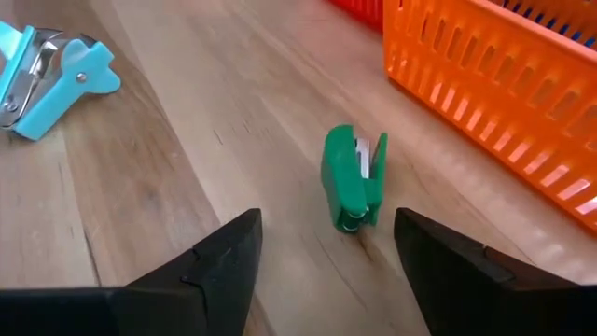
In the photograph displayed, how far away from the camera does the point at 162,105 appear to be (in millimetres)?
149

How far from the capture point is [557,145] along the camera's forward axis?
0.102 m

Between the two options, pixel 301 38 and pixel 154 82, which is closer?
pixel 154 82

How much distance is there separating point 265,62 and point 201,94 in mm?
41

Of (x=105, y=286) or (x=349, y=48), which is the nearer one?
(x=105, y=286)

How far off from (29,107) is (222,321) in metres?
0.134

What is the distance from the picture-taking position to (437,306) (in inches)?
3.12

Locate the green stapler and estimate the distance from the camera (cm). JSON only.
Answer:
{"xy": [354, 177], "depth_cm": 10.7}

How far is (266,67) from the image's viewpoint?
0.168 m

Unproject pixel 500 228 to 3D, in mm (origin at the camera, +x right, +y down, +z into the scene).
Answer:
(74, 23, 113)

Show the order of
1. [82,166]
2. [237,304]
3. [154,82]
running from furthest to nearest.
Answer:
[154,82], [82,166], [237,304]

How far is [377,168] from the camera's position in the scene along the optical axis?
4.43 inches

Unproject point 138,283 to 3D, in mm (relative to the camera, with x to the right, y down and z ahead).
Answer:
(-34, 23, 61)

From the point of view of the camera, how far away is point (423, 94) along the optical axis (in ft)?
0.473

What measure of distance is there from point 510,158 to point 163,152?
14.5cm

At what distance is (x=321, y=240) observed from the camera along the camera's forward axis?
0.360 feet

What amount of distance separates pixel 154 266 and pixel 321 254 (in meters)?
0.058

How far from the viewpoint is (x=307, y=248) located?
0.354 ft
